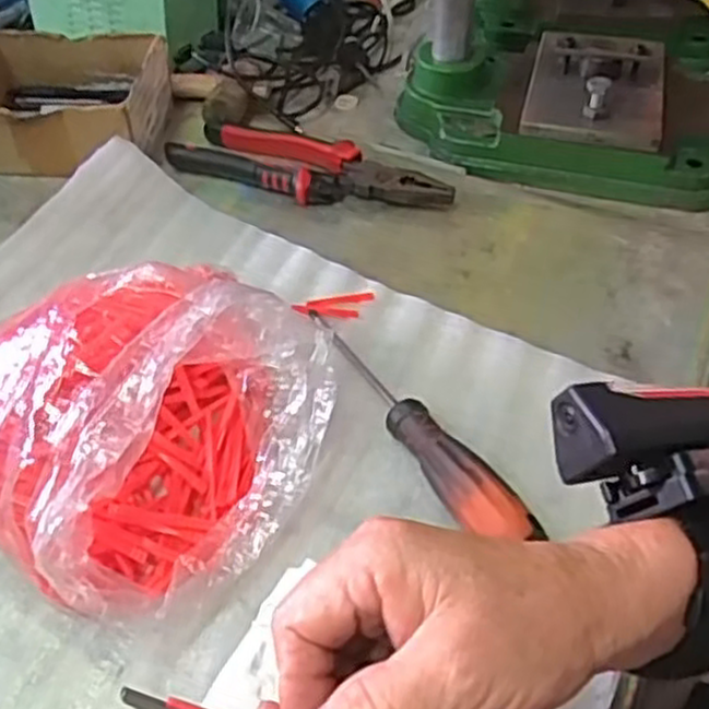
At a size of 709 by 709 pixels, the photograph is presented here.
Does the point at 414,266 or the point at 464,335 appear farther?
the point at 414,266

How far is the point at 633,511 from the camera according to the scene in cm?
29.6

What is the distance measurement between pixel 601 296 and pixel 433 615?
1.161 ft

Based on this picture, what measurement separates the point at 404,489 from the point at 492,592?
0.20 metres

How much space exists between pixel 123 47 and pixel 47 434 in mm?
432

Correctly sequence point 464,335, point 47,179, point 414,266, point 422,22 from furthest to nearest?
point 422,22 > point 47,179 > point 414,266 > point 464,335

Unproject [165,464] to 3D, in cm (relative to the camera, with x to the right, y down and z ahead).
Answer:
(-10.2, 5.8, 45.3)

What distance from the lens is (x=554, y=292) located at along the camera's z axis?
55.9 centimetres

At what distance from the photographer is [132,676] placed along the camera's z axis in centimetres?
39.5

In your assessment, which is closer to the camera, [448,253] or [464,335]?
[464,335]

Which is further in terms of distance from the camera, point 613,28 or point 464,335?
point 613,28

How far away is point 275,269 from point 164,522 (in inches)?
8.43

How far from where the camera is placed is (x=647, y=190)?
63.5 centimetres

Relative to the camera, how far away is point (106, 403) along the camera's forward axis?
368mm

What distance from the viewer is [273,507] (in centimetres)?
41.8

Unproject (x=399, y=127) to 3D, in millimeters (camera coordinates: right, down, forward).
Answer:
(39, -200, 720)

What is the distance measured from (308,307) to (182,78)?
0.31 m

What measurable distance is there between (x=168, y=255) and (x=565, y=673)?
0.43m

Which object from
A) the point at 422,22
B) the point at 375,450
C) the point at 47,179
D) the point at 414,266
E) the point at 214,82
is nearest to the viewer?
the point at 375,450

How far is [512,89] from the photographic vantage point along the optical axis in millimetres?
684

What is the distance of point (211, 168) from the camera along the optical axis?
0.65 meters

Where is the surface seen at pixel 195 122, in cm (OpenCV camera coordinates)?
(-13.8, -20.0, 69.8)

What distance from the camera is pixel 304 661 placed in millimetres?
259
